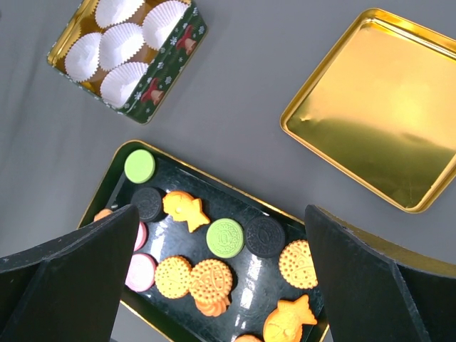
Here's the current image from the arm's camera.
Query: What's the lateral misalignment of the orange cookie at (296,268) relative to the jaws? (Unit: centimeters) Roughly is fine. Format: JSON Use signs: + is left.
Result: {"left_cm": -8}
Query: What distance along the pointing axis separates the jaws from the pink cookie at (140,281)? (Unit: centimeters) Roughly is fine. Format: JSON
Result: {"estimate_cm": 4}
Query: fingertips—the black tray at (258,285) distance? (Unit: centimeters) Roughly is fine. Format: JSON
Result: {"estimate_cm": 19}
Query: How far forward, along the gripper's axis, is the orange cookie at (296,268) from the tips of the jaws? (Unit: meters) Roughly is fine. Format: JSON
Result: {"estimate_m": 0.03}
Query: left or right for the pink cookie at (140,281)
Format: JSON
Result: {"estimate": "left"}
